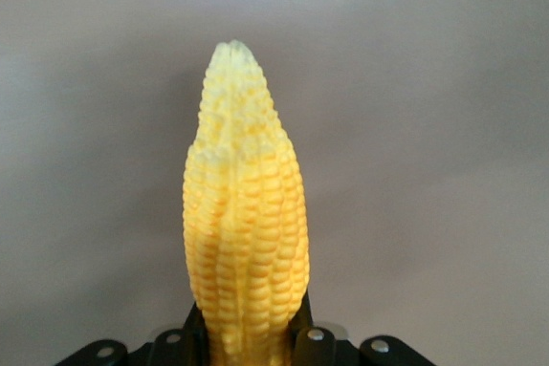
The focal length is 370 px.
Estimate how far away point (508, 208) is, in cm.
24.1
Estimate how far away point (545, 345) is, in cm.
29.6
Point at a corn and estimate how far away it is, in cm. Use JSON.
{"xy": [245, 232], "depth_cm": 11.4}
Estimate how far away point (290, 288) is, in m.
0.124
